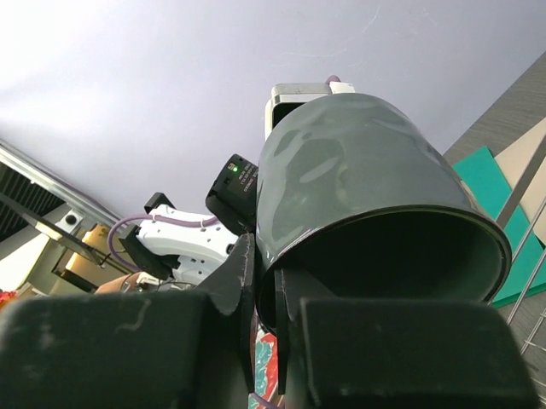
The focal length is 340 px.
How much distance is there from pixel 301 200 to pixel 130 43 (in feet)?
2.227

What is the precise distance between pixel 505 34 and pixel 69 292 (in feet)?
5.401

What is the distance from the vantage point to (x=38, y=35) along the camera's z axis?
62.6cm

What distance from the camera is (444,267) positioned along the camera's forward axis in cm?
14.0

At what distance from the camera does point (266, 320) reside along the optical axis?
0.120 m

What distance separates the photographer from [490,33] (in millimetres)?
656

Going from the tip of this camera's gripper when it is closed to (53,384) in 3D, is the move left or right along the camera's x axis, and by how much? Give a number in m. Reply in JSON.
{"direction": "left", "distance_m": 0.017}

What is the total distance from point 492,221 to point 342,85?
6.67 inches

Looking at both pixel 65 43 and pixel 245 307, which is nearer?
pixel 245 307

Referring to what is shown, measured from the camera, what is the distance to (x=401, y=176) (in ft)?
0.334

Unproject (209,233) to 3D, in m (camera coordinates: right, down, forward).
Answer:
(-0.082, 0.038, 0.423)

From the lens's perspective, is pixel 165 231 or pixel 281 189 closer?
pixel 281 189

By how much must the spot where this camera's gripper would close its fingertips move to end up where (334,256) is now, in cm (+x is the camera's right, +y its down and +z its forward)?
(3.2, 0.8, 1.4)

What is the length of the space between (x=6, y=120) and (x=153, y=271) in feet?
1.620

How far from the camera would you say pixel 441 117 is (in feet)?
2.334

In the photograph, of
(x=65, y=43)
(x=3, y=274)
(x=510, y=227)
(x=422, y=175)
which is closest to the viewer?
(x=422, y=175)

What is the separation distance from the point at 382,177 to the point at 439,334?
75 millimetres

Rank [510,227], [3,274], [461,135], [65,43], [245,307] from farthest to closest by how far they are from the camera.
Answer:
[3,274], [461,135], [65,43], [510,227], [245,307]

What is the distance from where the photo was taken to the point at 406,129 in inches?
5.04

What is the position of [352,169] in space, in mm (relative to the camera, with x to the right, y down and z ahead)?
(25, -11, 107)

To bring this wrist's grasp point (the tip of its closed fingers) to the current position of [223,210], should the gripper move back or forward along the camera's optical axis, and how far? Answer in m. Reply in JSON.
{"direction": "forward", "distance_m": 0.171}

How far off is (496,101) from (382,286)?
0.697 metres

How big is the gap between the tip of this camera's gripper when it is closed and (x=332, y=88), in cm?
14.1

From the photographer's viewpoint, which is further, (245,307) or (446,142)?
(446,142)

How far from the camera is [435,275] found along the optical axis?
0.467 feet

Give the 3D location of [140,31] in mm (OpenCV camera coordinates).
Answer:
(-257, -330, 634)

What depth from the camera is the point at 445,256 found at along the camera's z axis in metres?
0.139
